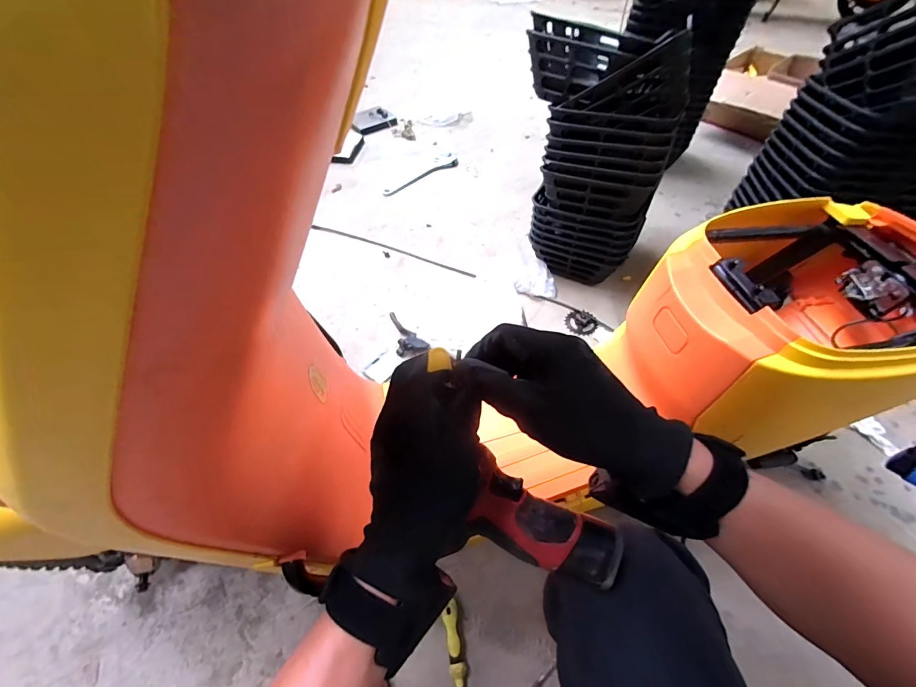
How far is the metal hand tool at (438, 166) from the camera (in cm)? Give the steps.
Edge pixels: (384, 190), (457, 157)
True size parallel to the image plane ≈ 30.4 cm
Size in pixels = sqrt((457 - 384)^2 + (190 - 157)^2) = 80 px
Focal length ≈ 390 px
Depth = focal length * true size / size in pixels = 390 * 30.4 / 80 = 148.2 cm
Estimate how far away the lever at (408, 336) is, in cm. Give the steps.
Edge pixels: (389, 313), (429, 348)
True size parallel to the image plane ≈ 13.9 cm
Size in pixels = sqrt((429 - 389)^2 + (348 - 313)^2) = 53 px
Depth = focal length * true size / size in pixels = 390 * 13.9 / 53 = 102.3 cm
